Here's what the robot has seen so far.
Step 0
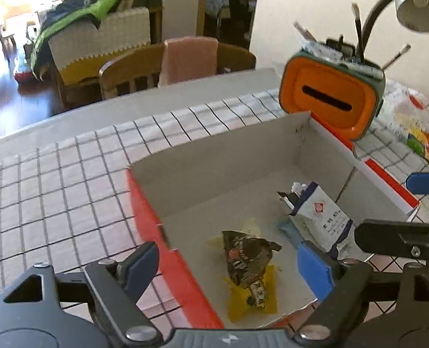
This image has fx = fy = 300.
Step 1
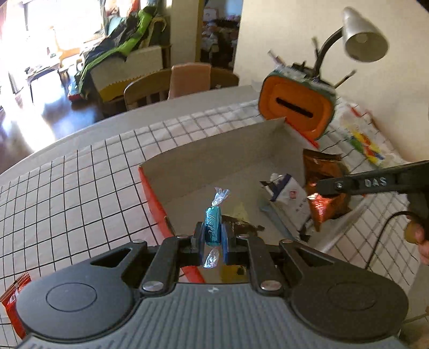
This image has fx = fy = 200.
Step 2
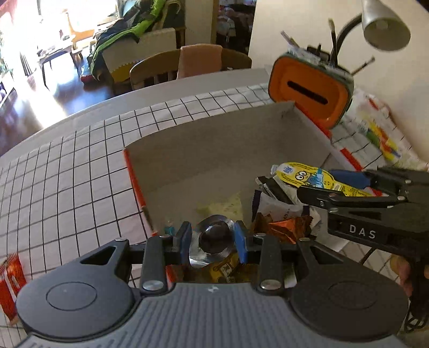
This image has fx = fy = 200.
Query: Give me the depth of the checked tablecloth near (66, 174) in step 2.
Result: ~31.1 cm
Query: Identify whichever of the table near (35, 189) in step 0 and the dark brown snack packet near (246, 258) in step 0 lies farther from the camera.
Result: The table
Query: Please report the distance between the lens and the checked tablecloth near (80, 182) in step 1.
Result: ~34.1 cm
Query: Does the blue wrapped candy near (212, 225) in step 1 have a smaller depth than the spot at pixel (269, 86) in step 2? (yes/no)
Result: Yes
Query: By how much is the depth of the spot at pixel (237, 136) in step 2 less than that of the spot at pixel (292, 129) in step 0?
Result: 11.2 cm
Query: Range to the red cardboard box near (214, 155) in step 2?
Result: ~30.5 cm
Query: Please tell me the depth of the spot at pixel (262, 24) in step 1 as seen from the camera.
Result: ~78.3 cm
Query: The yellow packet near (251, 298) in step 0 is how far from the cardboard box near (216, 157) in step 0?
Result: ~17.3 cm
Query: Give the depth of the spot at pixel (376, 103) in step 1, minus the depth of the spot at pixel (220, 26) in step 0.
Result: -258.2 cm
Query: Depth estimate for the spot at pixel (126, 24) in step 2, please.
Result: ~133.4 cm
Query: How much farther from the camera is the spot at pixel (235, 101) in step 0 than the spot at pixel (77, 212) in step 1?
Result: 30.5 cm
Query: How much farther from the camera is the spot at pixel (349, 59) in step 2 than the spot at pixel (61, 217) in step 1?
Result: 25.2 cm
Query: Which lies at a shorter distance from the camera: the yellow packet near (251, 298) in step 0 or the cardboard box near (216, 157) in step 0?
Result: The yellow packet
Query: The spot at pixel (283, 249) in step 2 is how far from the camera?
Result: ~9.0 cm
